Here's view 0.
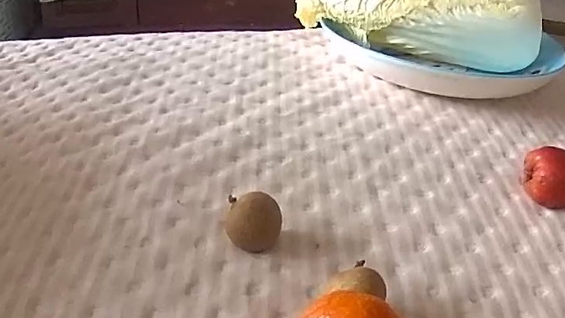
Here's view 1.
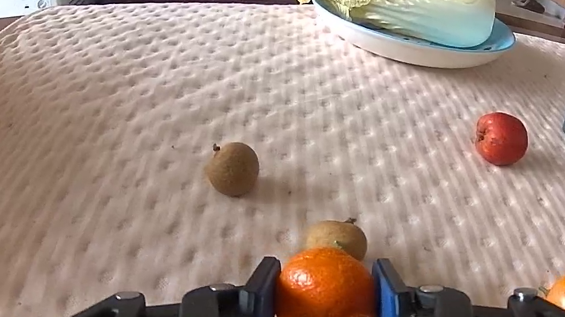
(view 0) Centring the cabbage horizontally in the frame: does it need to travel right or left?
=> left
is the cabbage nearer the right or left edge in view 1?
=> right
